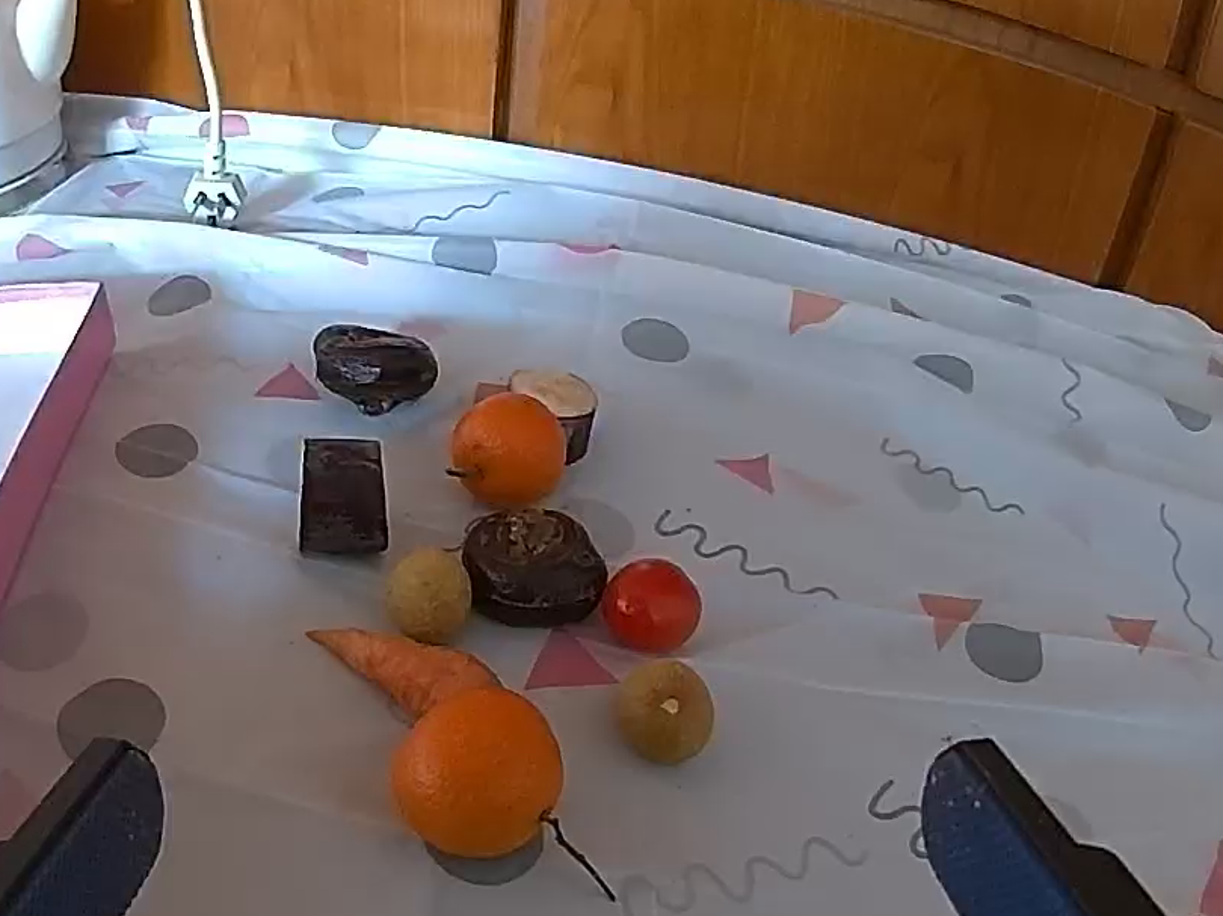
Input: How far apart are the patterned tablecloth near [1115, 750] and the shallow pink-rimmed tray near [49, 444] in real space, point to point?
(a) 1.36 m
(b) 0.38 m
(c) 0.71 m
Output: (b) 0.38 m
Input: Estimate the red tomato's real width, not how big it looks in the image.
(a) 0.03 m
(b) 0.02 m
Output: (a) 0.03 m
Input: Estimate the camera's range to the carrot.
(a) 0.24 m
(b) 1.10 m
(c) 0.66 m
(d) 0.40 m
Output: (a) 0.24 m
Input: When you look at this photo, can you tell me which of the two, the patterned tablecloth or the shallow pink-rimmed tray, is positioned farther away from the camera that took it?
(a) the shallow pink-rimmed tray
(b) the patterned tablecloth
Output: (a) the shallow pink-rimmed tray
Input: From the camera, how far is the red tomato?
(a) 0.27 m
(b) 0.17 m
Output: (a) 0.27 m
